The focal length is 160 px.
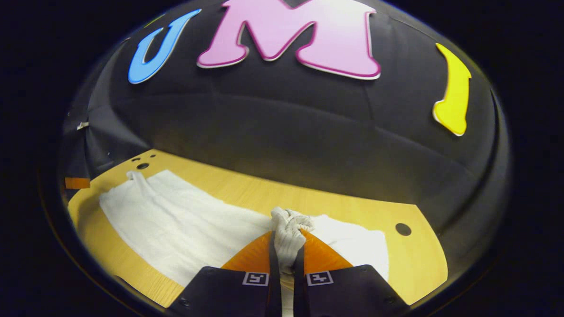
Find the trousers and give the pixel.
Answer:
(179,228)

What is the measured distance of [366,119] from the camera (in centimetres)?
24.1

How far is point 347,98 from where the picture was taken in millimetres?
230

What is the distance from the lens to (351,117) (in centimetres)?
24.6

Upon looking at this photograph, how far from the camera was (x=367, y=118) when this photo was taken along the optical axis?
24.0 centimetres

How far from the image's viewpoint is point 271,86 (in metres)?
0.245

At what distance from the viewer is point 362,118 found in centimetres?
24.3

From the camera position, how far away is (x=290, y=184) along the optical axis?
1.166ft

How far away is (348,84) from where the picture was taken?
216mm
